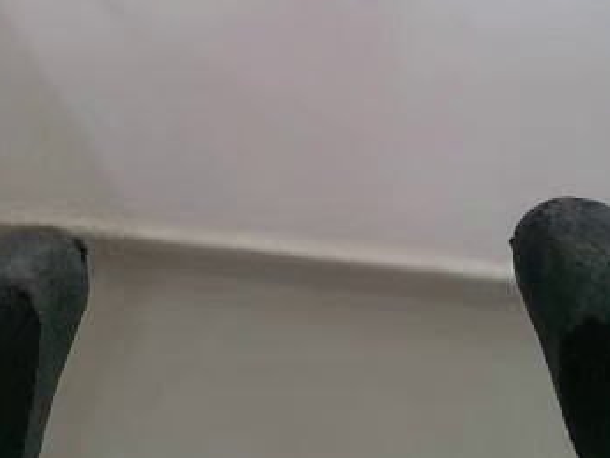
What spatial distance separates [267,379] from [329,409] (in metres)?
0.086

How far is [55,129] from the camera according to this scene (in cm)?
89.3

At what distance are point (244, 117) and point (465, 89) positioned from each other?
0.842ft

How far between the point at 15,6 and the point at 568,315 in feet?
2.677

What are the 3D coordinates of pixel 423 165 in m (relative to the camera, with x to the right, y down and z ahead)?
(0.142, -0.078, 0.885)

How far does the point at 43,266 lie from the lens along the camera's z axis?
0.291 ft

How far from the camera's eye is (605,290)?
0.080 m

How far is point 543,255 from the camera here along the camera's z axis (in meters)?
0.097

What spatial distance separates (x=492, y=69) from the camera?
792 millimetres

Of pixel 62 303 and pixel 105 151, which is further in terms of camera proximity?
pixel 105 151

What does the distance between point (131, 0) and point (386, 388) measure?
0.567 metres

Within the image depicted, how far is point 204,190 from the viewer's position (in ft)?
3.121

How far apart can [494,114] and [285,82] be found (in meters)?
0.240

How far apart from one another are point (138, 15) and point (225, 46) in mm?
103

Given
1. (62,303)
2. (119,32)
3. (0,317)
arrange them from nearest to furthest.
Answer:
(0,317) → (62,303) → (119,32)

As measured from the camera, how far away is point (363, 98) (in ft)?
2.709

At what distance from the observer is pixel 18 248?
90mm

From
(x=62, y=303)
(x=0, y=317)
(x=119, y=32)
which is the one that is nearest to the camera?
(x=0, y=317)

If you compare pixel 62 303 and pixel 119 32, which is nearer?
pixel 62 303

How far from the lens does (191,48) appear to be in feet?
2.611

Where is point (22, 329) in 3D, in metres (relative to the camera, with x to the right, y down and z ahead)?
(-0.031, 0.011, 0.077)

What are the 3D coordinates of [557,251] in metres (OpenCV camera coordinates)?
(0.031, 0.003, 0.092)
